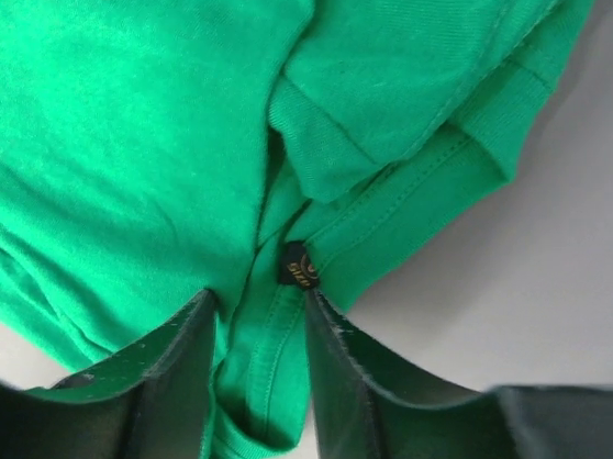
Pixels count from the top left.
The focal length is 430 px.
Query: Swinging the camera to the left, is the green t-shirt at column 84, row 137 lost from view later or earlier than the middle of the current shot?
Result: later
Query: In standard image coordinates, is the x value of the green t-shirt at column 84, row 137 less than half the image width?
Result: yes
